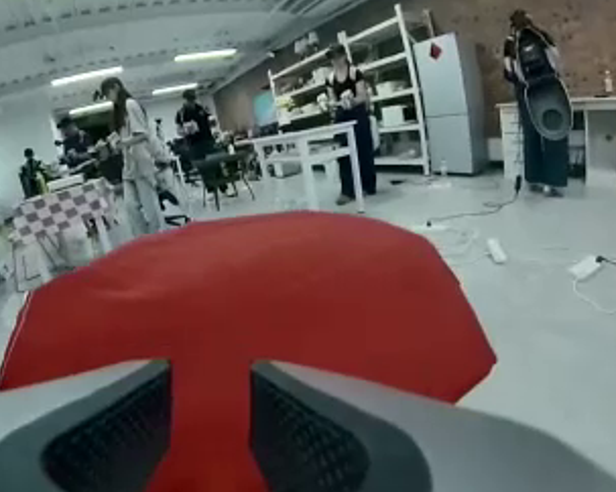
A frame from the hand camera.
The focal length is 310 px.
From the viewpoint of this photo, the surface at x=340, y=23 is 4.31 metres away.
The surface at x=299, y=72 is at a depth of 4.78 metres.
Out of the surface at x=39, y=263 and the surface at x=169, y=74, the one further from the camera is the surface at x=169, y=74.
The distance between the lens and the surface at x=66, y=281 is 0.32 metres.
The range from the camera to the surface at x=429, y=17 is 3.32 metres.
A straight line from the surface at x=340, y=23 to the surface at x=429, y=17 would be 1.59 metres long.
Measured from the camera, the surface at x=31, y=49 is 2.44 metres away.
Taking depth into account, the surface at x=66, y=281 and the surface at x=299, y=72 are 5.37 metres apart.
